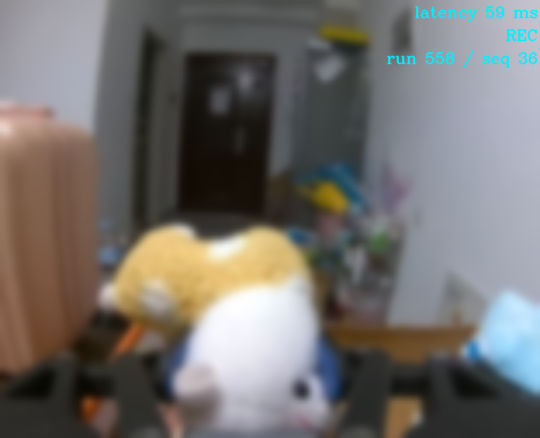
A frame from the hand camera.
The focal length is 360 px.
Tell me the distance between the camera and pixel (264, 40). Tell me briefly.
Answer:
About 4.12 meters from the camera.
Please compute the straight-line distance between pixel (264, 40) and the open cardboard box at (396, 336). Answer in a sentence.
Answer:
I get 4.48 meters.
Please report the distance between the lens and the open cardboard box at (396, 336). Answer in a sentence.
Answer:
It's about 0.31 meters away.
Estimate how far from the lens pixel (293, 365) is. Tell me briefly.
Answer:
Depth: 0.11 meters.
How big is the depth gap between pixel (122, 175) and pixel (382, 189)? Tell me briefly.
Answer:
About 0.71 meters further away.
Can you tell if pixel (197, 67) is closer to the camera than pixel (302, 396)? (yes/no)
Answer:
no
